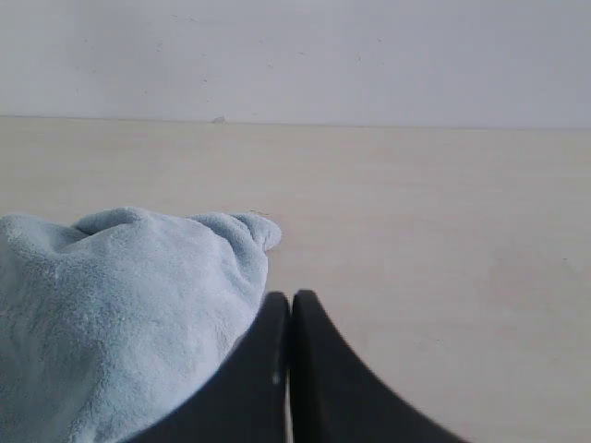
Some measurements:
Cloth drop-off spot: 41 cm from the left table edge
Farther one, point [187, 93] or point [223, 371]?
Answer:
Point [187, 93].
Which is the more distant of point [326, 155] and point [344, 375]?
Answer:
Point [326, 155].
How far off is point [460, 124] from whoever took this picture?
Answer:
63.3 centimeters.
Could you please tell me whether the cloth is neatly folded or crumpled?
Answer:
Crumpled
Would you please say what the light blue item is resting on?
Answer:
The light blue cloth is resting on a pale wooden surface.
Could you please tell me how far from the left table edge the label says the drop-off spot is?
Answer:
41 cm
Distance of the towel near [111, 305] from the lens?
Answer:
25.6 centimeters.
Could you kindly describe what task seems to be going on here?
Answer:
The gripper seems to be about to handle or fold a cloth.
